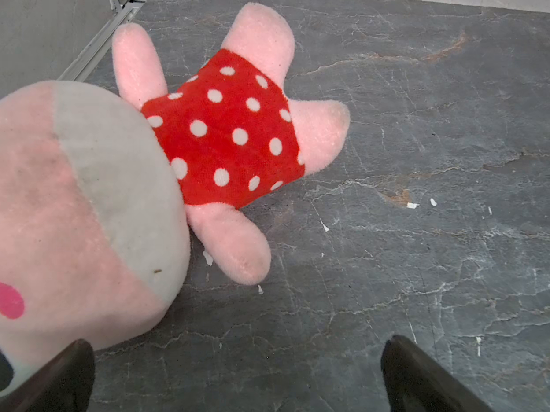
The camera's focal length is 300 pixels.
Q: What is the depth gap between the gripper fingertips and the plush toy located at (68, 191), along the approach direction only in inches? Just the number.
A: 1.1
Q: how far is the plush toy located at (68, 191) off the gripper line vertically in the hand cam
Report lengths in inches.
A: up 1.7
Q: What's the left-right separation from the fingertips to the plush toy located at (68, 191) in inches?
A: left 2.3
